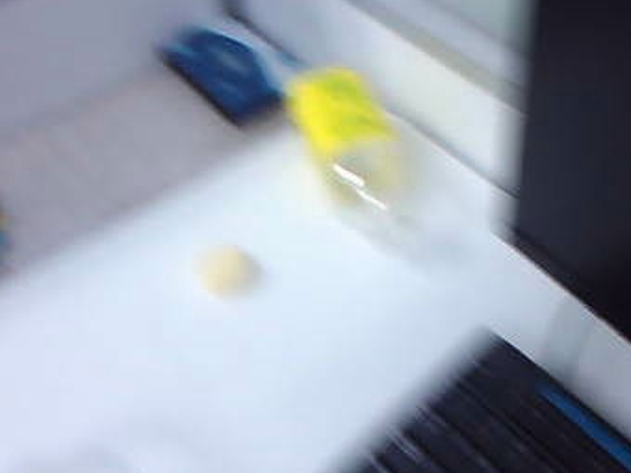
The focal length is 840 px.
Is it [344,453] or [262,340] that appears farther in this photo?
[262,340]

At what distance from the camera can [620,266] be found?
38.3 centimetres

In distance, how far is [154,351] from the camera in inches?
21.39

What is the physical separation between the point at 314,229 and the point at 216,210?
0.246 feet

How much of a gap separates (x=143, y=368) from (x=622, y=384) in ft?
0.94

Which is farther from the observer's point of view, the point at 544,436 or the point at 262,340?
the point at 262,340

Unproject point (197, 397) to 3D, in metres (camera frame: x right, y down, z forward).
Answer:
(-0.068, 0.094, 0.518)

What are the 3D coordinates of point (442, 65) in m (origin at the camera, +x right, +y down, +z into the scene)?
(0.091, -0.122, 0.593)

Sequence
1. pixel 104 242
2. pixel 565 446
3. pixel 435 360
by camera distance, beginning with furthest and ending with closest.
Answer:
pixel 104 242, pixel 435 360, pixel 565 446

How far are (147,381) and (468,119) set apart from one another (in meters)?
0.28

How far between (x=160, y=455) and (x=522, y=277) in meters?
0.24

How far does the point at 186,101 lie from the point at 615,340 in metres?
0.46

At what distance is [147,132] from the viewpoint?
2.523 ft

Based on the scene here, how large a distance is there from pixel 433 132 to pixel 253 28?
0.858 ft

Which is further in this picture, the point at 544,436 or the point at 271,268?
the point at 271,268

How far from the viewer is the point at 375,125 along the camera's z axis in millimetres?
573

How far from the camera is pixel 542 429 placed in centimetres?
43.8

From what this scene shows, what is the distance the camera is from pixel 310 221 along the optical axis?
60.1 centimetres

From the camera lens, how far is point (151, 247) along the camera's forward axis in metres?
0.60

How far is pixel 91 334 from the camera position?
0.56 meters

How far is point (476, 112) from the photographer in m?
0.59

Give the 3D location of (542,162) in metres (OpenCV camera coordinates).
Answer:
(0.109, -0.035, 0.396)

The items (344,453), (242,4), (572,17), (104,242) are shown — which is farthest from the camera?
(242,4)
